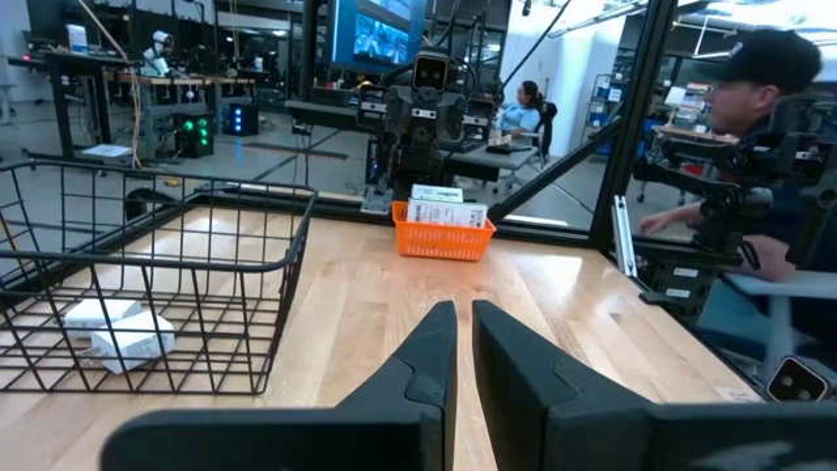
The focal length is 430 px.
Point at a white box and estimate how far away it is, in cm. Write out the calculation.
Pixel: (425, 211)
Endpoints: (408, 211), (485, 215)
Size in pixels = sqrt((485 - 408)^2 + (215 - 211)^2) = 77 px
Actual size: about 11.5 cm
Distance from the camera = focal length * actual size / size in pixels = 430 * 11.5 / 77 = 64.2 cm
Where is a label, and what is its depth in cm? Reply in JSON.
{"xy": [682, 272], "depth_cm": 78.6}
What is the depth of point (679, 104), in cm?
398.0
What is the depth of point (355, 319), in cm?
44.1
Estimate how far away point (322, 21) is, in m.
1.300
